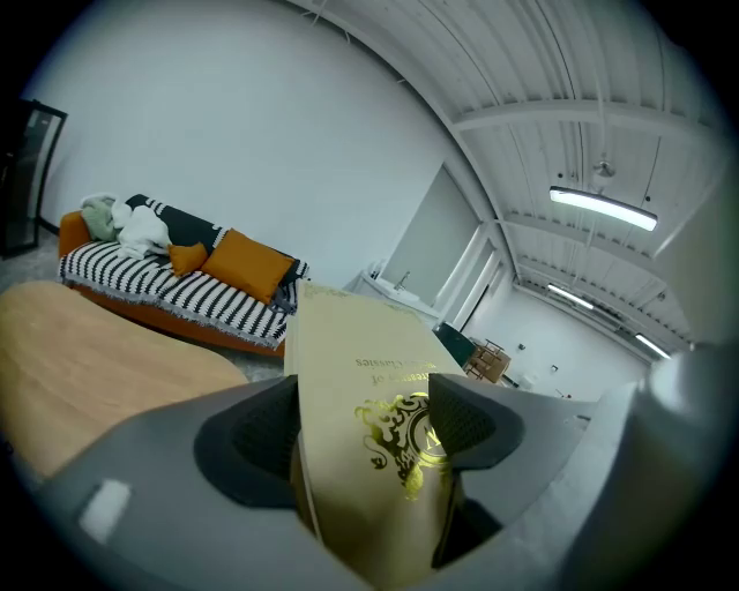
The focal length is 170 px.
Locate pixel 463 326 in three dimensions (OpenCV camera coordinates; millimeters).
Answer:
(2343, 829, 3927)

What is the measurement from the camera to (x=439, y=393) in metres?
0.08

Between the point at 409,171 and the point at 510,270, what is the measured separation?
409.6cm

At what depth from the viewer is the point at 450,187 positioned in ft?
6.64

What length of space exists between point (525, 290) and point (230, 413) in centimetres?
587.7

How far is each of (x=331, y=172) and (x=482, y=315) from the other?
4803mm

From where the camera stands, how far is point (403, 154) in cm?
143.9

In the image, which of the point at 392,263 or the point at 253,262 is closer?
the point at 253,262

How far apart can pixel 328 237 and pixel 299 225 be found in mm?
266

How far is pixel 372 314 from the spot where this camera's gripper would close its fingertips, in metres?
0.04

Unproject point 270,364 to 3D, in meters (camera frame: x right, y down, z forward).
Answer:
(-0.664, 0.493, 1.057)

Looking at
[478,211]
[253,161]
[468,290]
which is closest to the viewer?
[253,161]

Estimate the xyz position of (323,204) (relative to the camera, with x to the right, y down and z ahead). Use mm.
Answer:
(-364, -726, 1335)

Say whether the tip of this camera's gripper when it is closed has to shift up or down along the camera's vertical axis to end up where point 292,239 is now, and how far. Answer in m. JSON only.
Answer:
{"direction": "up", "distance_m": 0.487}

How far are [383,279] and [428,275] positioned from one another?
87.4cm

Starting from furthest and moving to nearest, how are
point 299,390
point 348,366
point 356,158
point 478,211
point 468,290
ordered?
point 468,290, point 478,211, point 356,158, point 348,366, point 299,390

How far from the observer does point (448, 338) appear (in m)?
2.56

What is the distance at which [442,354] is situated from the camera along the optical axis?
122 mm

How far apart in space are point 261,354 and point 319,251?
0.95 m

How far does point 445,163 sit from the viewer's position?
5.805 ft

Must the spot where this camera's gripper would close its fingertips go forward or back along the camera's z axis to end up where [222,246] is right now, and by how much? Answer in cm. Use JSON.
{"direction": "forward", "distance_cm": 82.7}

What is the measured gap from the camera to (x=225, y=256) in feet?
3.04

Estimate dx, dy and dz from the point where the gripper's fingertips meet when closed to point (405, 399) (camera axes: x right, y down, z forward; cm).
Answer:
(1.4, 0.8, -2.0)

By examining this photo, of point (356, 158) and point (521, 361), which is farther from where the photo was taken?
point (521, 361)

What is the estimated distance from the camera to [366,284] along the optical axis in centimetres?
166.9

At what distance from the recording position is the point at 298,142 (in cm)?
103.1

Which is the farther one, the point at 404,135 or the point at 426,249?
the point at 426,249
